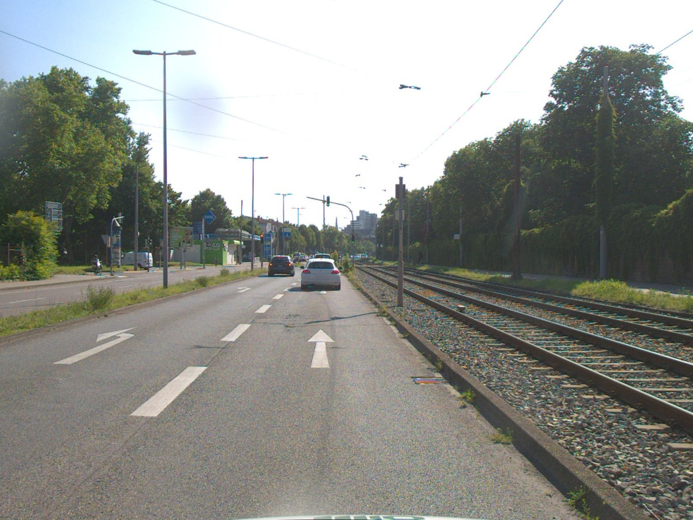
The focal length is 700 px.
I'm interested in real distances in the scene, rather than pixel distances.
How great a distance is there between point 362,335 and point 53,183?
63251 mm

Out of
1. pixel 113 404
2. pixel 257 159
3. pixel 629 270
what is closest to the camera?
pixel 113 404

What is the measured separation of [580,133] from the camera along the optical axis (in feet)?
142

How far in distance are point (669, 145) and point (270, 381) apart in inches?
1365

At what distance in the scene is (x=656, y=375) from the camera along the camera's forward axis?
908 cm

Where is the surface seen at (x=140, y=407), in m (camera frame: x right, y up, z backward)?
(-2.09, -1.43, -7.07)

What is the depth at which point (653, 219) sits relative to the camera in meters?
31.2

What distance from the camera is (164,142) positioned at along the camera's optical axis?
26083 millimetres

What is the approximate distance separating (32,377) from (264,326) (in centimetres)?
674

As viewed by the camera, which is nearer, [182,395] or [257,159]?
[182,395]

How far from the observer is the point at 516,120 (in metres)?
71.5

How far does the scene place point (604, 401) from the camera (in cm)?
737

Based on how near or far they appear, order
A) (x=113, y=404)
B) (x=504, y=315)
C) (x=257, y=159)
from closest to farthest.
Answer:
1. (x=113, y=404)
2. (x=504, y=315)
3. (x=257, y=159)

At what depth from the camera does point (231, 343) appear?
1219cm

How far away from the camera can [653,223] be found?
30.9m

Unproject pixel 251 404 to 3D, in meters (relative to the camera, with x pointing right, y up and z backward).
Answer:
(-0.99, -1.44, -7.32)

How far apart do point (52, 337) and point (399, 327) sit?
22.7 ft

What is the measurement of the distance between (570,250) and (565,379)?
114 ft

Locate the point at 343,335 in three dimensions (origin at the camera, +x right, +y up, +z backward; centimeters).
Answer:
(-6, -139, -1357)

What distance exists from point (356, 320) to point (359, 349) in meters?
5.17

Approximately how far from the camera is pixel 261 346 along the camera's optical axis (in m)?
11.9

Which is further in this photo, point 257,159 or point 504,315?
point 257,159

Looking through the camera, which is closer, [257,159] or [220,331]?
[220,331]
